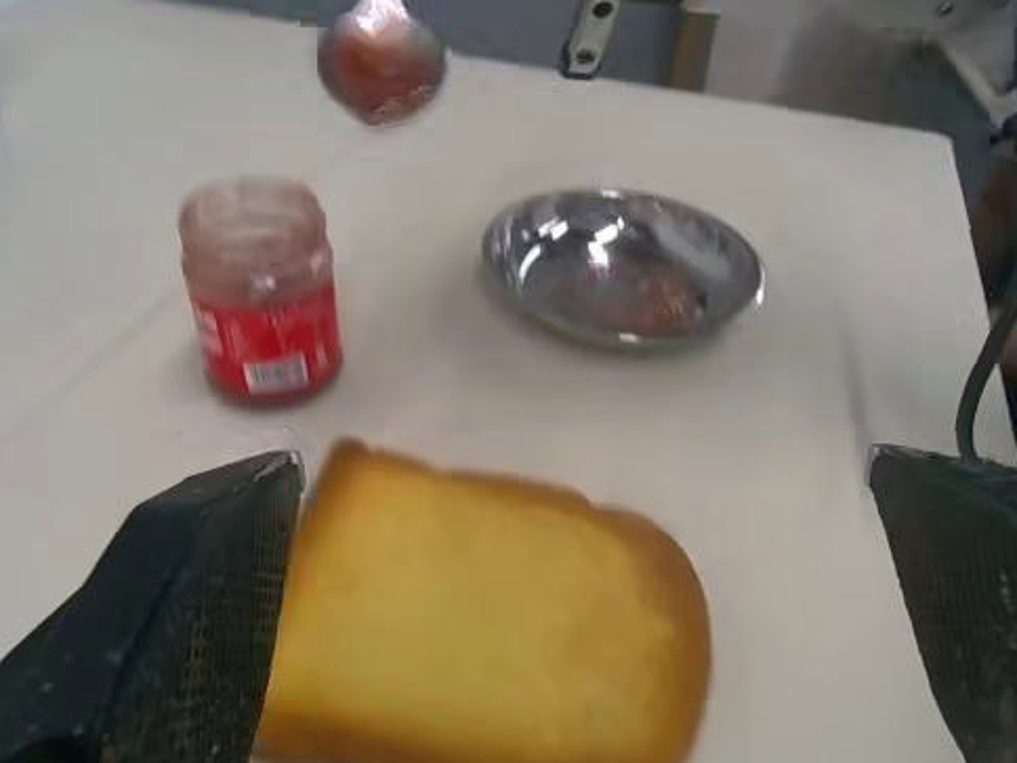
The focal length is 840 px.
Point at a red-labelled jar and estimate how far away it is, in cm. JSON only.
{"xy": [251, 230], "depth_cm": 32.5}
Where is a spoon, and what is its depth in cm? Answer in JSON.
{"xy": [381, 62], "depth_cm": 21.7}
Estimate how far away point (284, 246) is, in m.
0.325
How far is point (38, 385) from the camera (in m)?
0.365
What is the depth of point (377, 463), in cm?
31.7
